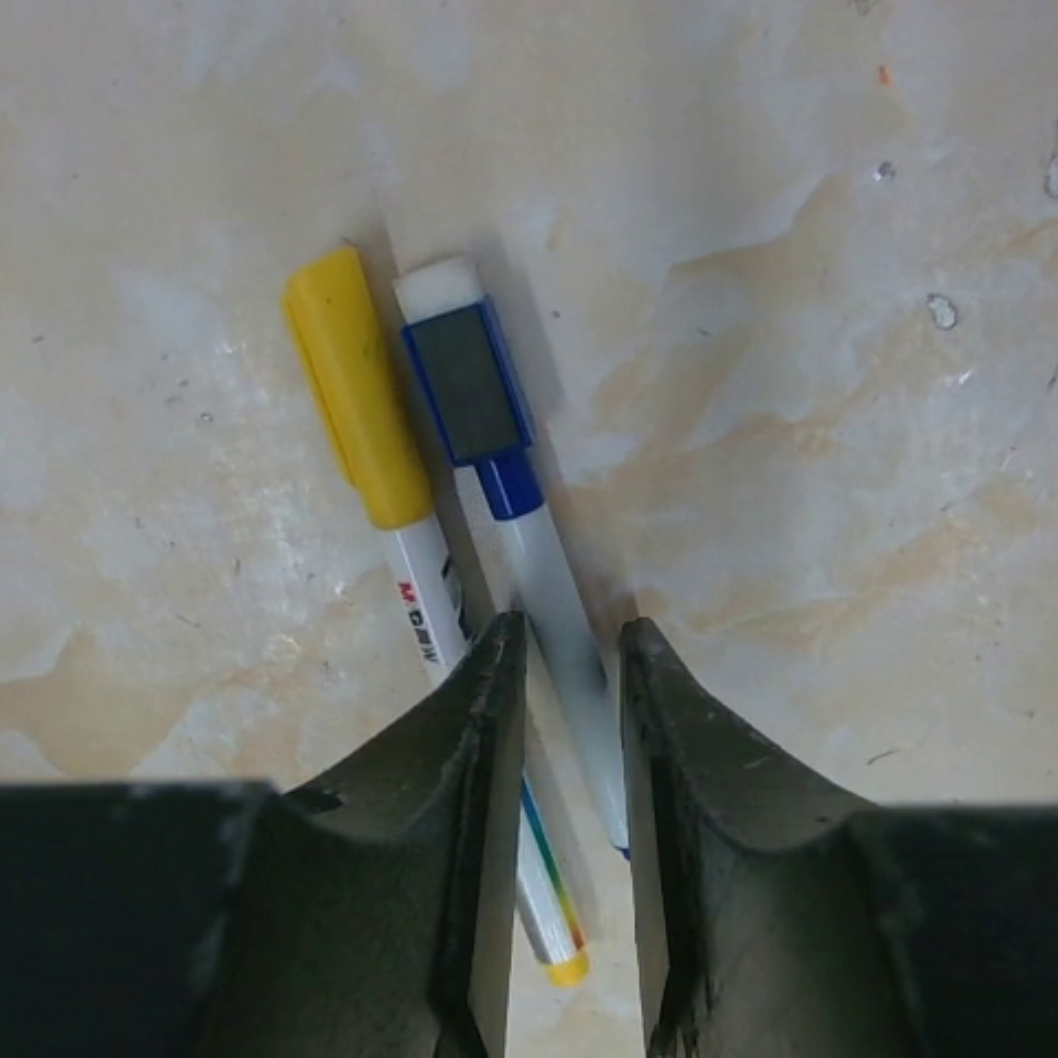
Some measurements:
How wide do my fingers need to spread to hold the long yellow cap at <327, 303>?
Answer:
~1.2 cm
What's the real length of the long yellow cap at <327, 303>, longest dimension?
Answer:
~4.1 cm
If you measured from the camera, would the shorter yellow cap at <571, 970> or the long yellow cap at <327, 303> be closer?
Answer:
the long yellow cap
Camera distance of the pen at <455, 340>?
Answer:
~12.4 cm
